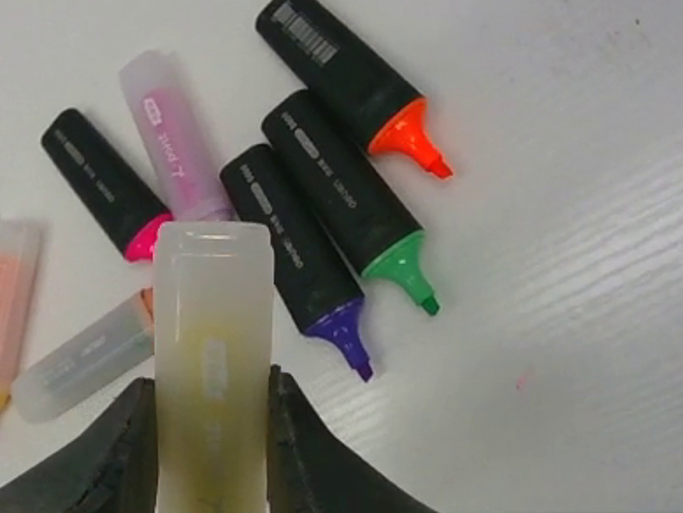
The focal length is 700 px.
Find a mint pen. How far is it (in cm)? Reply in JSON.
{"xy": [378, 236], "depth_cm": 24.3}
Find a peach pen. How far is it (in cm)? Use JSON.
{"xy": [14, 246], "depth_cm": 31.0}
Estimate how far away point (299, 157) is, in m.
0.261
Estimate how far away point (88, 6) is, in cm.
31.7
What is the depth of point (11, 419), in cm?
31.8
